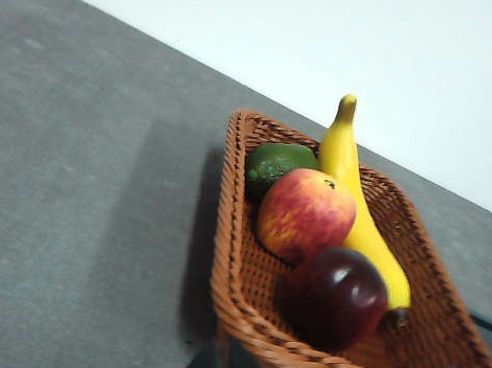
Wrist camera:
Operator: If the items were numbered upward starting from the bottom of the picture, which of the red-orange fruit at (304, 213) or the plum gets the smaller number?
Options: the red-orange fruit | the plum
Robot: the plum
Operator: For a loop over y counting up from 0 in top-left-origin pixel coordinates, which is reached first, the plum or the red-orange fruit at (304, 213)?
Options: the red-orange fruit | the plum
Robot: the red-orange fruit
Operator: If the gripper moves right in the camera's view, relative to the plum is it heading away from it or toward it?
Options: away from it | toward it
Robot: toward it
